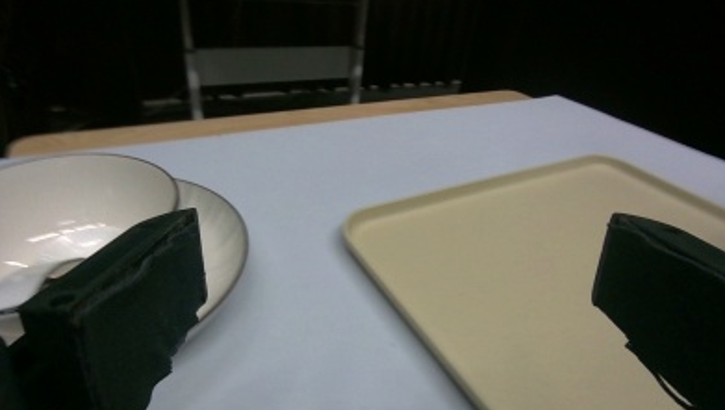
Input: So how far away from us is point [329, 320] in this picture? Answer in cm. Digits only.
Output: 24.9
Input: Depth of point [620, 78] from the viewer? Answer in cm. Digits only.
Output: 101.6
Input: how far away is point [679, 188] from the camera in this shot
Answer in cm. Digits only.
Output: 43.0
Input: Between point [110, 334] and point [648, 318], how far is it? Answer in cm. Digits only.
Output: 9.4
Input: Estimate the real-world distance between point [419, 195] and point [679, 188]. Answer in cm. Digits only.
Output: 29.9
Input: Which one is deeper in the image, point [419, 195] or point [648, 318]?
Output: point [419, 195]
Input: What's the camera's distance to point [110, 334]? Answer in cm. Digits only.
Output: 5.9
